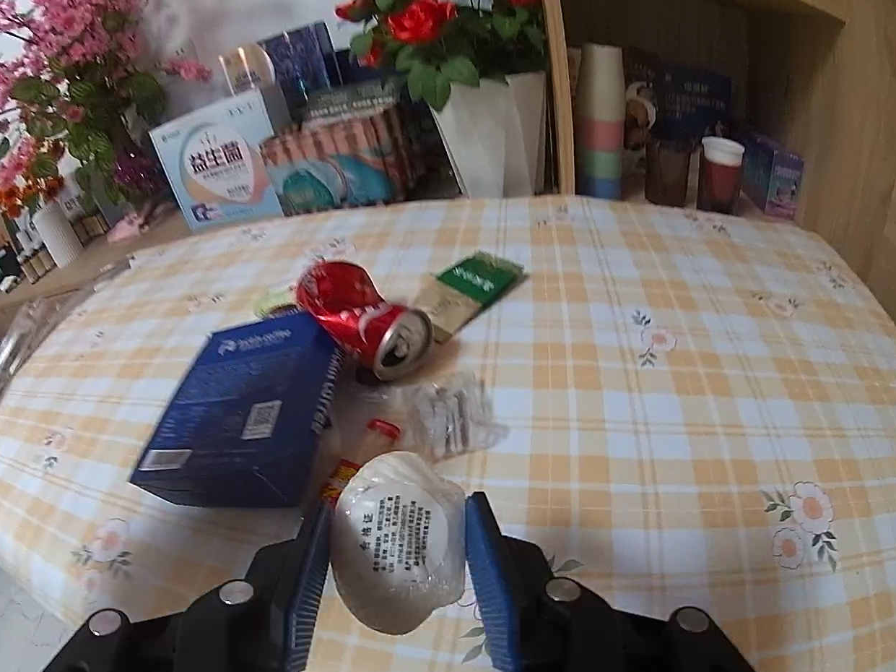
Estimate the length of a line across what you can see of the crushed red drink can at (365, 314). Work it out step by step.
Real size ≈ 11.0 cm
Edge pixels: (310, 266), (420, 362)
Apparent size = √((420 - 310)² + (362 - 266)²) = 146 px
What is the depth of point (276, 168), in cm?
59.8
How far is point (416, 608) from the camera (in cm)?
10.8
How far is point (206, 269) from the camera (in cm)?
55.4
